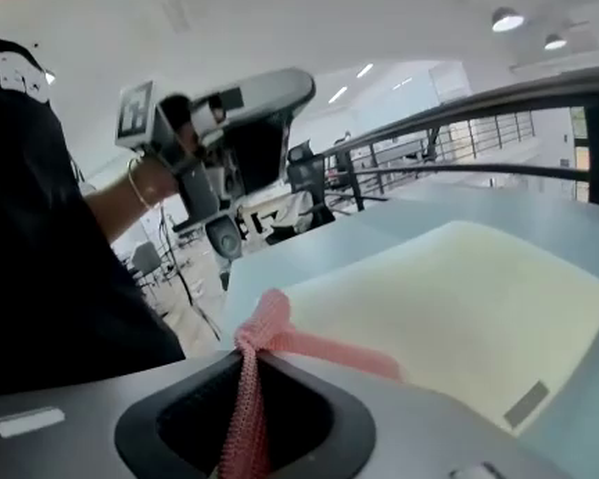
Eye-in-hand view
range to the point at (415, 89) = 4.94 metres
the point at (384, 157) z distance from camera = 3.48 metres
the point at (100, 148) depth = 2.10 metres
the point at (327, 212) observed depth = 1.83 metres
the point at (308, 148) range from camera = 1.79 metres
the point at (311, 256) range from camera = 0.52 metres
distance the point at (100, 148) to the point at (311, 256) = 3.61 metres
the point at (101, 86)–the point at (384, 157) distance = 4.60 metres
